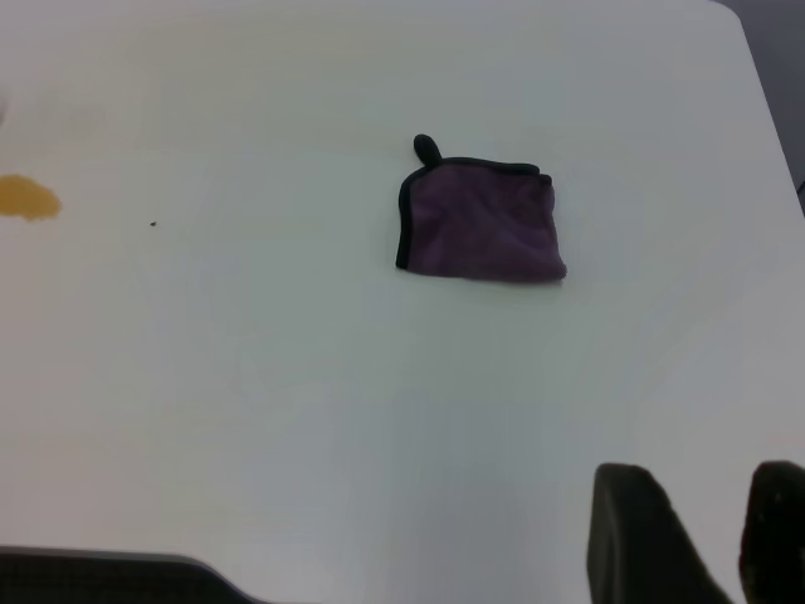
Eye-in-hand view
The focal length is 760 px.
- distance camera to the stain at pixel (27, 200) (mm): 591
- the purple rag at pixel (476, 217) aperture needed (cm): 12.0
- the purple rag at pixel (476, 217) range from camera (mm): 586
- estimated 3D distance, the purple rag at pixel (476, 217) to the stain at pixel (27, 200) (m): 0.344
